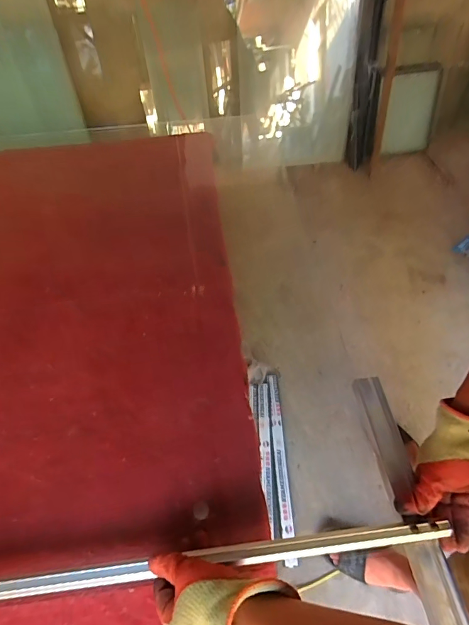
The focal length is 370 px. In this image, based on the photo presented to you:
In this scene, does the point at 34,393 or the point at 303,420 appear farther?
the point at 303,420

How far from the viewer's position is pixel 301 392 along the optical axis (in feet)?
5.102

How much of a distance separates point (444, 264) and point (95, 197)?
1.785 metres

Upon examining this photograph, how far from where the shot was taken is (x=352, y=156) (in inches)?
103.85

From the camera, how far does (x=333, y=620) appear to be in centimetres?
34.7

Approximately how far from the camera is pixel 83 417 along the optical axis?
0.653 metres

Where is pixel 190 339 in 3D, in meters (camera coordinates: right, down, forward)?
(-0.087, 0.053, 0.736)

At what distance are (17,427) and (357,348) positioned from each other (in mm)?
1402

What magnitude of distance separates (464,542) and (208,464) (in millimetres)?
371

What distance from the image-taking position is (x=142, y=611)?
1.605ft

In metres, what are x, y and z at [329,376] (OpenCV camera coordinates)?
(0.406, 0.274, 1.592)

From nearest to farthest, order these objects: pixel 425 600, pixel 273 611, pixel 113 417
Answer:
pixel 273 611, pixel 425 600, pixel 113 417

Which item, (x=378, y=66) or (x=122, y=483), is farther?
(x=378, y=66)

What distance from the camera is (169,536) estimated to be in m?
0.540

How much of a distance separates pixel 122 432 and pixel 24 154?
1046mm

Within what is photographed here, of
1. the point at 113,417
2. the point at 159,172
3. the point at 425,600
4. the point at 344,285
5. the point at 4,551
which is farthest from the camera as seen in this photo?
the point at 344,285

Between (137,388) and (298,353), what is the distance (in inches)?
43.03

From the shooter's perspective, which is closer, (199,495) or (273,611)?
(273,611)

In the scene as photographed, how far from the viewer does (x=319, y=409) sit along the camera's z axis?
4.948 ft

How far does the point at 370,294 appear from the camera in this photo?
1.901 meters

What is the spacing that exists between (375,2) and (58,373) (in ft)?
8.300

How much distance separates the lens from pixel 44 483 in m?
0.588

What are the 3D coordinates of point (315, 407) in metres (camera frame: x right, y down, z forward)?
(0.327, 0.383, 1.514)
